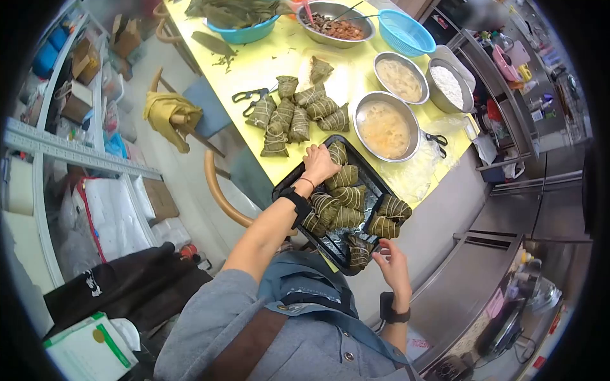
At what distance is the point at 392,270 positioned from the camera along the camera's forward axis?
14.26 inches

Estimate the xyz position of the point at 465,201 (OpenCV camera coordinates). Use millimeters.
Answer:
(1463, 102, 1333)

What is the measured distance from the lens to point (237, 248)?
0.933 feet

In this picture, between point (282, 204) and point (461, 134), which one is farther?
point (461, 134)

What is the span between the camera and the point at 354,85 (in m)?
0.610

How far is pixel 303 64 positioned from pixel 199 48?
46.2 cm

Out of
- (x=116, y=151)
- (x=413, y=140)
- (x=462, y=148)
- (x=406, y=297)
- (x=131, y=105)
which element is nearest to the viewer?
(x=406, y=297)

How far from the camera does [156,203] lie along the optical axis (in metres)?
1.009

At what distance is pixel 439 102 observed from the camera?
661 mm

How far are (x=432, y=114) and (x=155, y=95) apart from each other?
118.9 centimetres

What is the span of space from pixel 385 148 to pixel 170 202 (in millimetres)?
1420

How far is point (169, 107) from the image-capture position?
0.605 m

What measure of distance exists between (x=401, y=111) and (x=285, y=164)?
44.6 cm

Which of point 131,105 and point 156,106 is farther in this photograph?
point 131,105

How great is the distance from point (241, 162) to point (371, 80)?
0.710 m

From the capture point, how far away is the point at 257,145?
0.559m

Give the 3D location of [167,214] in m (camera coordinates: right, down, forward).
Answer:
(-0.971, 0.171, 1.141)

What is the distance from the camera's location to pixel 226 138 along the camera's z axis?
126.8cm

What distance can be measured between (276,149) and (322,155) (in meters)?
0.140

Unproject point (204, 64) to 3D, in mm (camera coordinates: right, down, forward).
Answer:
(-389, -496, 574)

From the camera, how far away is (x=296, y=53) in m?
0.604

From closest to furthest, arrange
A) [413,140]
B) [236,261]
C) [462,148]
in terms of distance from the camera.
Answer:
[236,261]
[413,140]
[462,148]

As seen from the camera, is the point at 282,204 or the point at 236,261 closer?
the point at 236,261
